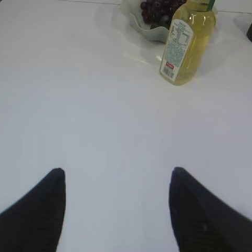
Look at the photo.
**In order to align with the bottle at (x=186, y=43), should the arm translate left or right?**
Right

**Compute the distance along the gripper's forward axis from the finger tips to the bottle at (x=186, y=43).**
About 0.318 meters

